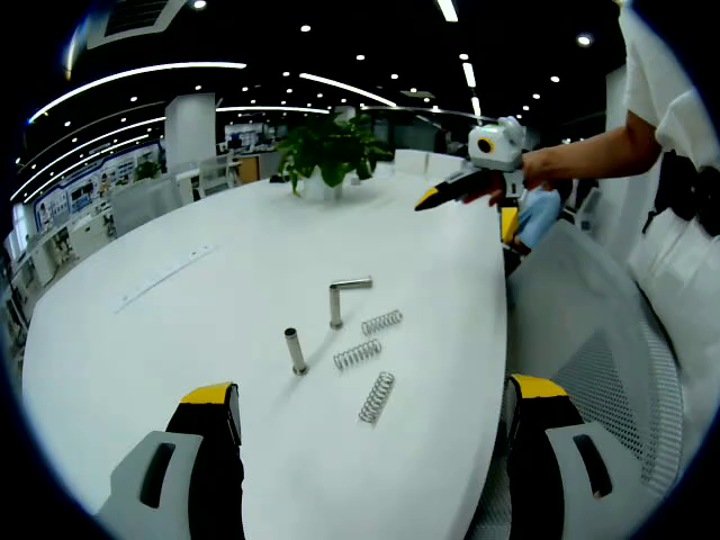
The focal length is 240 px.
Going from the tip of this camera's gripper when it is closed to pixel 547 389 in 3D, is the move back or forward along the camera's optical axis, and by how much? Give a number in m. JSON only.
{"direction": "back", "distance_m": 0.046}

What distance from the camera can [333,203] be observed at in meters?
0.756

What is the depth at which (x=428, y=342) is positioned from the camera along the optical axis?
0.275 metres

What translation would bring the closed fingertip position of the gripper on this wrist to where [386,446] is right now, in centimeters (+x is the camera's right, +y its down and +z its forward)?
(1.1, 9.1, 5.2)

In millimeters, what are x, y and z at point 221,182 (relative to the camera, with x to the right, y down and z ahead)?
(-1920, -1180, 2497)

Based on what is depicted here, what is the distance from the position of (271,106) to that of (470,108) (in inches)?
202.59

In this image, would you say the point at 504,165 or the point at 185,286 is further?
the point at 185,286

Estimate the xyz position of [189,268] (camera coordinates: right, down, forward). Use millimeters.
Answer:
(-366, -11, 386)

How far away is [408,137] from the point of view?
5.033m

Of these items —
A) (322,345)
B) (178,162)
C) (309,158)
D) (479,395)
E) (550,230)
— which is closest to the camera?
(479,395)

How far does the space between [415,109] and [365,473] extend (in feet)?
21.262

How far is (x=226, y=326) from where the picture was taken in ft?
0.893

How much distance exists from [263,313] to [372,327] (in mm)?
150

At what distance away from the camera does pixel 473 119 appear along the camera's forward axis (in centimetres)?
458.6

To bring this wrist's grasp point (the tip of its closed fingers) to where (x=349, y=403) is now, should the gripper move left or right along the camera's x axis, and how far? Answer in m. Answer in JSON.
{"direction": "left", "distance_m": 0.023}

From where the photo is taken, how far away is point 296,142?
670 millimetres

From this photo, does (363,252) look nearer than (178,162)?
Yes

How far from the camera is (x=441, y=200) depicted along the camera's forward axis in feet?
1.183

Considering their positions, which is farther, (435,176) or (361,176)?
(435,176)

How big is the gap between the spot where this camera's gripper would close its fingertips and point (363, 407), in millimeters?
109

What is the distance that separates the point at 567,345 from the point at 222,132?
21.773 ft

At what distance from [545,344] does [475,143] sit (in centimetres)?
30.3

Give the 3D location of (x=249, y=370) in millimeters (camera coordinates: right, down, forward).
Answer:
(-131, 106, 222)

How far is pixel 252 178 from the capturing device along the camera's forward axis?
3996 millimetres

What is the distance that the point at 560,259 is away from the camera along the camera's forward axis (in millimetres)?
291

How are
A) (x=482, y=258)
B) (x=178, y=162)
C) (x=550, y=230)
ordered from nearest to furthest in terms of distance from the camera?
(x=550, y=230) → (x=482, y=258) → (x=178, y=162)

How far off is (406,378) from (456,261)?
0.292 m
